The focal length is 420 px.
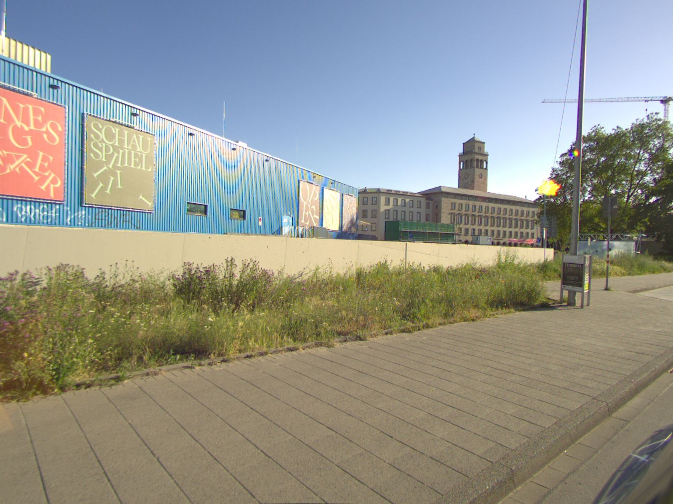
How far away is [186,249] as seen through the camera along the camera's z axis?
27.7ft

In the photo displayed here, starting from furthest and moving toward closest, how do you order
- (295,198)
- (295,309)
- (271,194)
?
(295,198) → (271,194) → (295,309)

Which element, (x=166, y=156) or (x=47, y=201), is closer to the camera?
(x=47, y=201)

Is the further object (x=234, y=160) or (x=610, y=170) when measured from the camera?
(x=610, y=170)

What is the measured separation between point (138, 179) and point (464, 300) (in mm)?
19818

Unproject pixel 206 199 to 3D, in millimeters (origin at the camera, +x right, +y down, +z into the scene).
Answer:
(-8813, -3390, 27568)

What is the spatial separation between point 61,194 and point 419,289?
1774cm

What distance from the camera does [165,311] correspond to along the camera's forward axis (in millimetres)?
6255

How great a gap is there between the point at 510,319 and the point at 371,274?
3.98 metres

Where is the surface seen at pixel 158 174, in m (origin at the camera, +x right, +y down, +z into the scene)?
(-10.49, -4.38, 23.84)

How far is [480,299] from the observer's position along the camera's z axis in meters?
9.08

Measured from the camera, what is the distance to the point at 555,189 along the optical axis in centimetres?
7634

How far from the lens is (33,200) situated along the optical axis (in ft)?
57.4

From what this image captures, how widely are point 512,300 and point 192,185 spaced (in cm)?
2166

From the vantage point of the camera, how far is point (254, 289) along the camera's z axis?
7139 millimetres

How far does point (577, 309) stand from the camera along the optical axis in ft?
32.7

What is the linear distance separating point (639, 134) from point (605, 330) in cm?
7527

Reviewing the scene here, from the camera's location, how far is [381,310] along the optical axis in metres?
7.60

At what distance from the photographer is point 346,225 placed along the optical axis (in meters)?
50.0

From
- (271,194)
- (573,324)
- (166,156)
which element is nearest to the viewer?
(573,324)

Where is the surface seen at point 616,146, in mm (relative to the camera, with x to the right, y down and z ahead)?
(43080, -15753, 67754)

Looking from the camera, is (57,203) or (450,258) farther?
(57,203)

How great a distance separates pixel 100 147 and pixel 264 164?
14956mm
